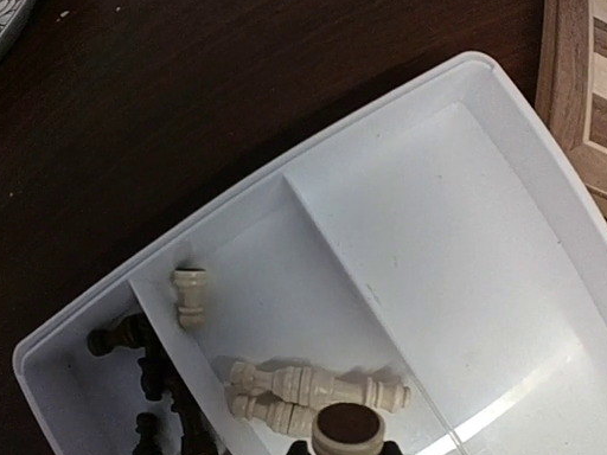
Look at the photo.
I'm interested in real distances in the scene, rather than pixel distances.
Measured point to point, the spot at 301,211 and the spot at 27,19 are 285 mm apart.
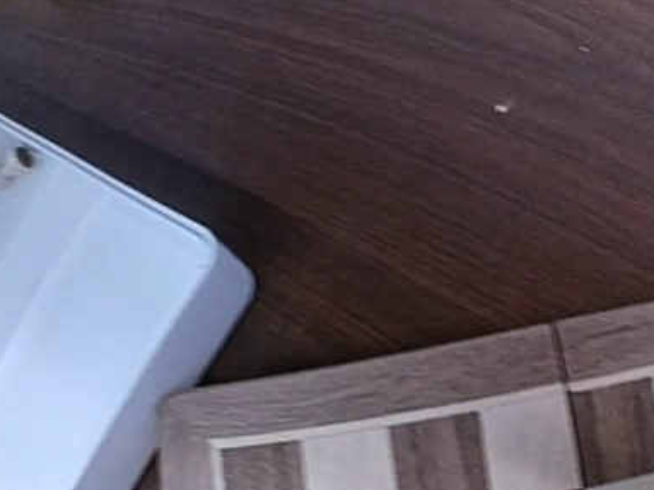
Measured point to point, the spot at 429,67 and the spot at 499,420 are 162 mm apart.
